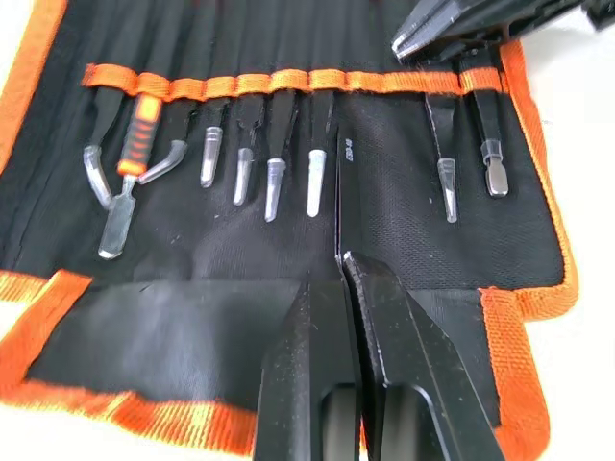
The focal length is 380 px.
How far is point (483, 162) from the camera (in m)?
0.141
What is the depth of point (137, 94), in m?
0.160
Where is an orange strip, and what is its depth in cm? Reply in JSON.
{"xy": [122, 79], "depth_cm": 15.8}
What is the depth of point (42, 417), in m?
0.103
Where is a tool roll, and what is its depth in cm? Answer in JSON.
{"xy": [248, 292], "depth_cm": 12.2}
